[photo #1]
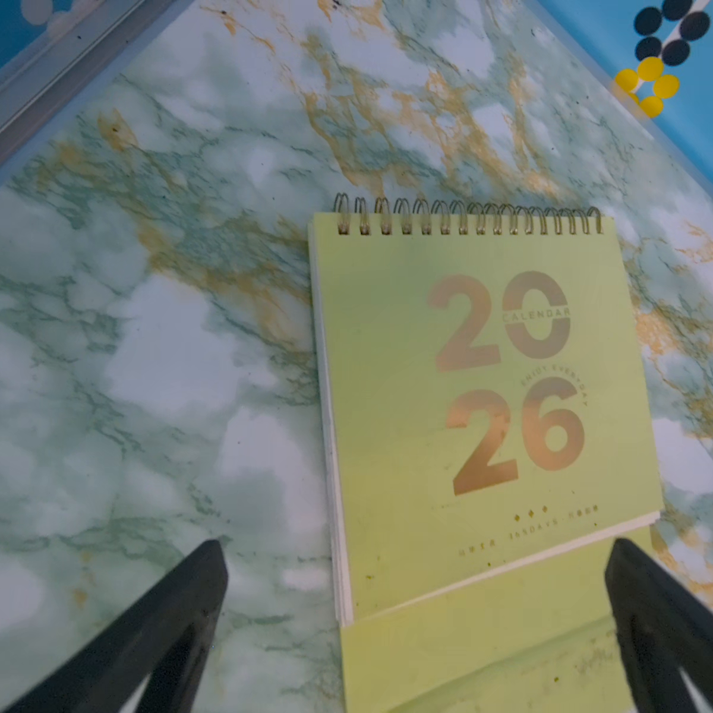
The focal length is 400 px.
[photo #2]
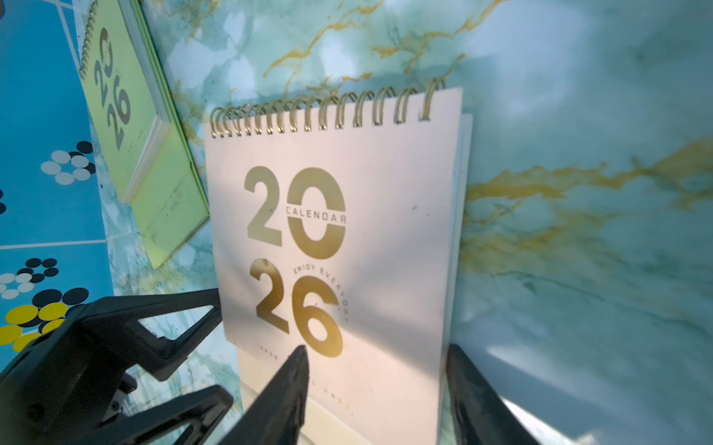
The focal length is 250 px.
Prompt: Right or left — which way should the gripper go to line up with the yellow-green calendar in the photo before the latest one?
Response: right

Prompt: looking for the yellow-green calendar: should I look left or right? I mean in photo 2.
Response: left

